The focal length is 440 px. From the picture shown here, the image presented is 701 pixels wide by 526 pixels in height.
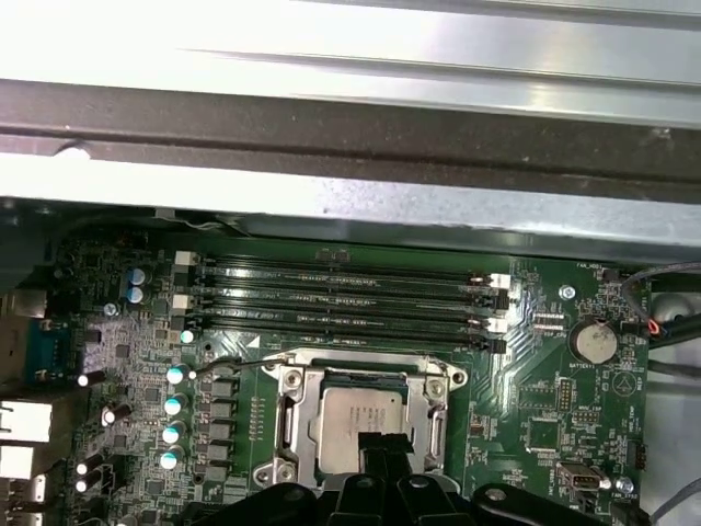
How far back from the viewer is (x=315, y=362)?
216 millimetres

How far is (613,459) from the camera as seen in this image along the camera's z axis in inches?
8.52

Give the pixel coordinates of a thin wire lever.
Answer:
(237, 359)

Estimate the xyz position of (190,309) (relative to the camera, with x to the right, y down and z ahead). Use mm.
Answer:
(-78, 20, 212)

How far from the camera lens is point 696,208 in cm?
6.9

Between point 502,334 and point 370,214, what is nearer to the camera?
point 370,214

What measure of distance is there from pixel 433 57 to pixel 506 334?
6.16 inches

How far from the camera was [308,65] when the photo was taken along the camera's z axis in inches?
9.56

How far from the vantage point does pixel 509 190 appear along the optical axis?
0.069 metres

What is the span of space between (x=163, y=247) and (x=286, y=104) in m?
0.173

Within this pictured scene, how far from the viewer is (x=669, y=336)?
0.742ft

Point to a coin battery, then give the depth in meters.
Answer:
(592, 343), 0.211 meters

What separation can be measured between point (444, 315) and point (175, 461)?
15.0cm

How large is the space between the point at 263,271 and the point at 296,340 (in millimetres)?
38

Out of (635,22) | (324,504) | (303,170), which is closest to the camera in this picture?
(303,170)

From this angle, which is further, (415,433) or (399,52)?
(399,52)

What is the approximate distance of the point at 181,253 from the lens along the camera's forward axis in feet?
0.660

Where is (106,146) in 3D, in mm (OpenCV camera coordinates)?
(-39, -20, 69)

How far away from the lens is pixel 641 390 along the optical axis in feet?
0.713

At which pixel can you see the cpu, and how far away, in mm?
(359, 415), 208 mm
